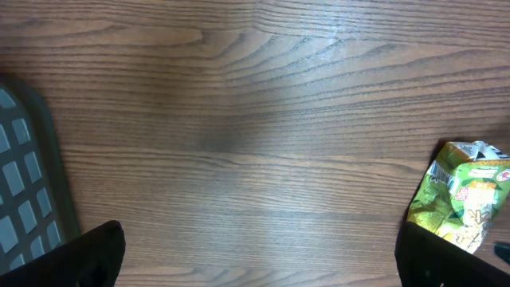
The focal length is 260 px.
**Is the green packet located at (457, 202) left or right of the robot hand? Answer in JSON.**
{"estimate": "right"}

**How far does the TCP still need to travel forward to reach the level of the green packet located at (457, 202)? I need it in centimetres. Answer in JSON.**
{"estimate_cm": 14.3}

